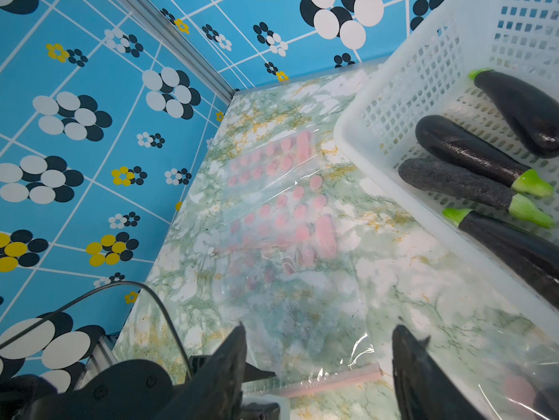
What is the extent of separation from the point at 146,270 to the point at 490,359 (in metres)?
0.765

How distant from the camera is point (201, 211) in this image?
0.600 metres

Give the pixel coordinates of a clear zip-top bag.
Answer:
(490, 364)

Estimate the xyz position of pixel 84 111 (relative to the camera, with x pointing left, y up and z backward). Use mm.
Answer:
(426, 204, -585)

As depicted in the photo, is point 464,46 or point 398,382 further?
point 464,46

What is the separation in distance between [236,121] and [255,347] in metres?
0.538

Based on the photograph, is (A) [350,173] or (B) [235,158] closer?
(A) [350,173]

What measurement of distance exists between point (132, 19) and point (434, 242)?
793 mm

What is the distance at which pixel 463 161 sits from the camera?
0.248 m

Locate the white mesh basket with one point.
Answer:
(381, 108)

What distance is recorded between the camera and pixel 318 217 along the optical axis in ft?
1.266

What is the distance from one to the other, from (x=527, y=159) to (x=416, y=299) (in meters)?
0.199

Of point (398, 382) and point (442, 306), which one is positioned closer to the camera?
point (398, 382)

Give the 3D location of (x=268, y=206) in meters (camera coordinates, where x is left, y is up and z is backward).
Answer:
(0.016, 0.007, -0.467)

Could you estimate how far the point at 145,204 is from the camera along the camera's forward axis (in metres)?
0.691

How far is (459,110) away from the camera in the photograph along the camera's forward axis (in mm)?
303

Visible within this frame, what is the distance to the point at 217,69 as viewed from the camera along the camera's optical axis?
72.5 cm

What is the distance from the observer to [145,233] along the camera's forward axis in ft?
2.302

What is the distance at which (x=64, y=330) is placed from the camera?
0.617 m
